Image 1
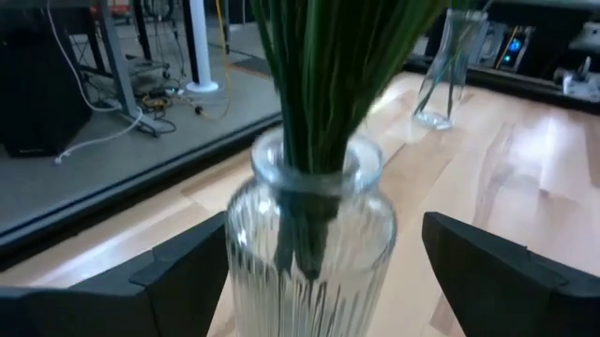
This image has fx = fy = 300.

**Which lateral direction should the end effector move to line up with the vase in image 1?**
Right

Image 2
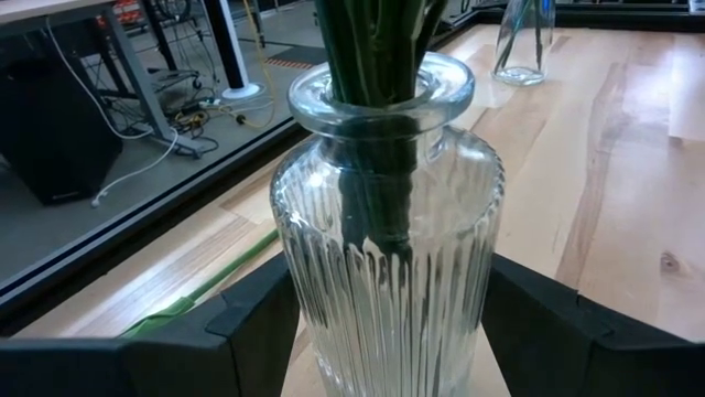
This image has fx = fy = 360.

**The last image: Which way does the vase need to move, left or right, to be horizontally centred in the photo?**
Left

